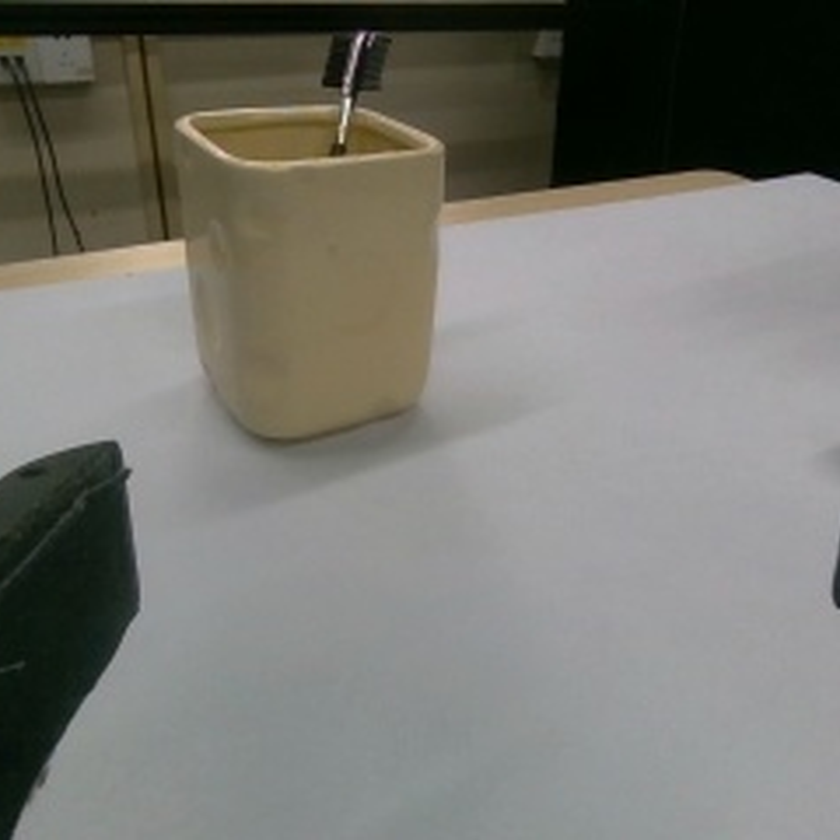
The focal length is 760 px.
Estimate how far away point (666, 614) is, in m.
0.23
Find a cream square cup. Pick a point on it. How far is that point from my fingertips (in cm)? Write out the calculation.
Where the fingertips would meet: pixel (475, 470), depth ≈ 11.4 cm
Cream square cup: pixel (309, 225), depth ≈ 24.7 cm
Ahead = object depth − fingertip depth = 24.7 − 11.4 = 13.3 cm
Right of the fingertips ≈ -4.2 cm
Down from the fingertips ≈ -7.1 cm
Distance = √(ahead² + right² + down²) = √(13.3² + (-4.2)² + (-7.1)²) = 15.7 cm
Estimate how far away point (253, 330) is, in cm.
26.5
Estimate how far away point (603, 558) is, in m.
0.25
